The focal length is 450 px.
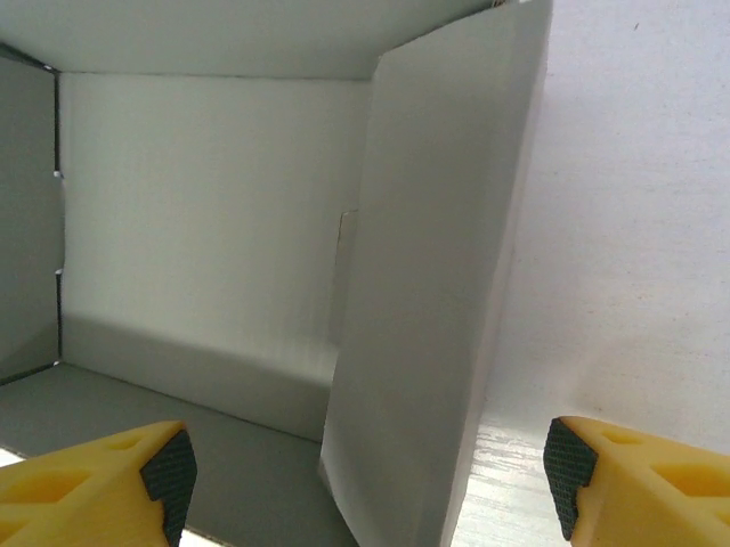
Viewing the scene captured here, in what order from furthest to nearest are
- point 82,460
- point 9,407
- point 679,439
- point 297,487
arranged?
point 9,407 > point 297,487 > point 679,439 > point 82,460

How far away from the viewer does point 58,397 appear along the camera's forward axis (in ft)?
0.479

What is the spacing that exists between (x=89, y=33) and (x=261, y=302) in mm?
88

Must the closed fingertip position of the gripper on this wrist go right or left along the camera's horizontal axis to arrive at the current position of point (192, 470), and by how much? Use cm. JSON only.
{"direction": "left", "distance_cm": 3.9}

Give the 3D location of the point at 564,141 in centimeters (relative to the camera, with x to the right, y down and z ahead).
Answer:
(4.4, -2.9, 9.8)

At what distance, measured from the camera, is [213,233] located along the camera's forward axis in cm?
13.5

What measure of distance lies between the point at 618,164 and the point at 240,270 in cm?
10.2

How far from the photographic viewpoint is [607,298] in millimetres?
99

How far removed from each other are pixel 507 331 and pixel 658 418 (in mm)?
37

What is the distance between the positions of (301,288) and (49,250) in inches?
3.88

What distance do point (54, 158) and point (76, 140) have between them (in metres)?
0.012

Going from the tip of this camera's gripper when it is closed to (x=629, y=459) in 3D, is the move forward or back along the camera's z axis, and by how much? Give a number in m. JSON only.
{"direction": "back", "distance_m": 0.022}

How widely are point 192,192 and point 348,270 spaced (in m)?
0.056

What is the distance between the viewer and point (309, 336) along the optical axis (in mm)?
128

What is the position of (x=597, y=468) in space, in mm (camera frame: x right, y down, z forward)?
(39, 34, 76)

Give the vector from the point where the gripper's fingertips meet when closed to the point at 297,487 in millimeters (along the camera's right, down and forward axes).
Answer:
(-20, 22, 26)

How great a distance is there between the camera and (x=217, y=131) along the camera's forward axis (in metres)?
0.130

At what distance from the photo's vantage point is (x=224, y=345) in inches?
5.46

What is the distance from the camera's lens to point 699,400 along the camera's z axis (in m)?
0.095

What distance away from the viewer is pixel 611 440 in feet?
0.263

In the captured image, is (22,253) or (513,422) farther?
(22,253)

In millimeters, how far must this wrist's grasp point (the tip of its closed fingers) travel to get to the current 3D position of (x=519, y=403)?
39

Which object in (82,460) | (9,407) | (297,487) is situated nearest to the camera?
(82,460)

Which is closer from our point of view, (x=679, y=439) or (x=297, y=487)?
(x=679, y=439)

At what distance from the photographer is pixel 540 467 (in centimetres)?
10.9

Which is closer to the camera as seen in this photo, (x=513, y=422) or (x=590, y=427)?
(x=590, y=427)

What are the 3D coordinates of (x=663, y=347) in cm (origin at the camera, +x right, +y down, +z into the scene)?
(6.5, 1.6, 9.6)
